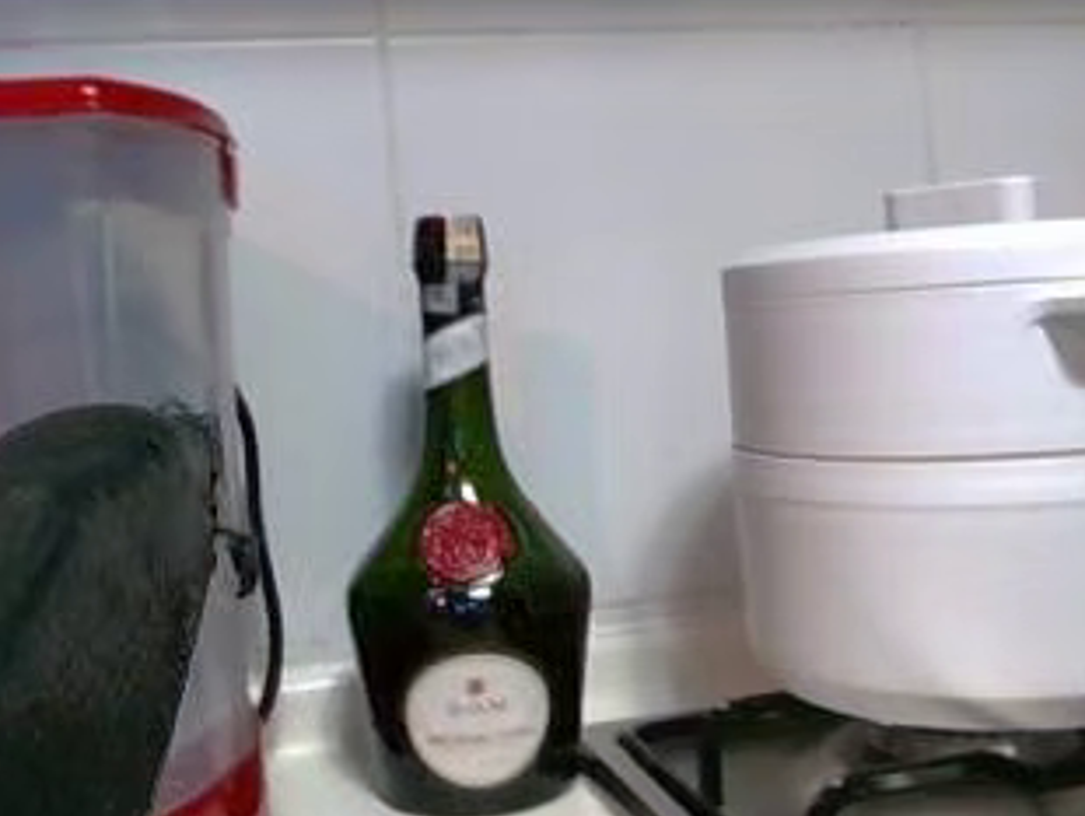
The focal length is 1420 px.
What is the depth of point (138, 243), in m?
0.442
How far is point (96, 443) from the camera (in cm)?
8.3
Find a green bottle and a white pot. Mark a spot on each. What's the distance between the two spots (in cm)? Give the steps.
Green bottle: at (467, 614), depth ≈ 55.1 cm
White pot: at (1013, 443), depth ≈ 46.8 cm
Offset across the image ≈ 20.2 cm
Depth offset = 55.1 − 46.8 = 8.3 cm
Total distance = √(offset across the image² + depth offset²) = √(20.2² + 8.3²) = 21.8 cm
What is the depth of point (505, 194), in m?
0.684
